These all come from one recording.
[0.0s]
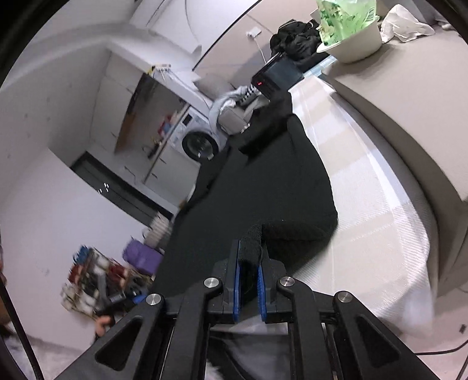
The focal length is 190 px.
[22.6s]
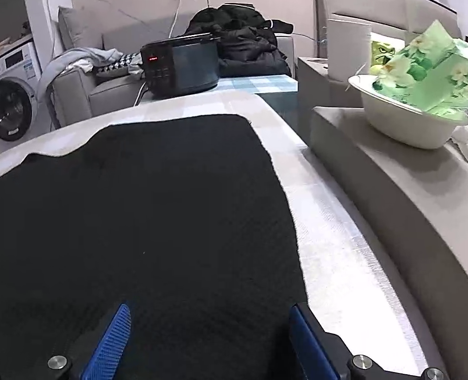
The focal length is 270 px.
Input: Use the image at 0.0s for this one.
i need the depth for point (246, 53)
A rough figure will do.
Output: 2.2 m
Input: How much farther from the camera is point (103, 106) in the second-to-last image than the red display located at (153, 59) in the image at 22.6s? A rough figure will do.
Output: 1.7 m
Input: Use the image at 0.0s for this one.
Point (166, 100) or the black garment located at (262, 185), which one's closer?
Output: The black garment located at (262, 185)
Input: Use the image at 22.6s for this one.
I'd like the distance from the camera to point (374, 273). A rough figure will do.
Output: 0.2 m
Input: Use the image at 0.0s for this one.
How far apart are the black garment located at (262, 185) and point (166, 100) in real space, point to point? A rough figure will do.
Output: 3.2 m
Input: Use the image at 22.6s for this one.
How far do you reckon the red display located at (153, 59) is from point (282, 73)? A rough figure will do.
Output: 0.7 m
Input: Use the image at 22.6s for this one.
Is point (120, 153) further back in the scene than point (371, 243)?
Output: Yes
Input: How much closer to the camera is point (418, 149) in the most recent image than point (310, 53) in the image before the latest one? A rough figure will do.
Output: 0.8 m
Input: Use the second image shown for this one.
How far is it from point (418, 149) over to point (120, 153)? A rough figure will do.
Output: 0.4 m
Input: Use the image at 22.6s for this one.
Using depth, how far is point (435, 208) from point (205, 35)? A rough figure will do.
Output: 1.0 m
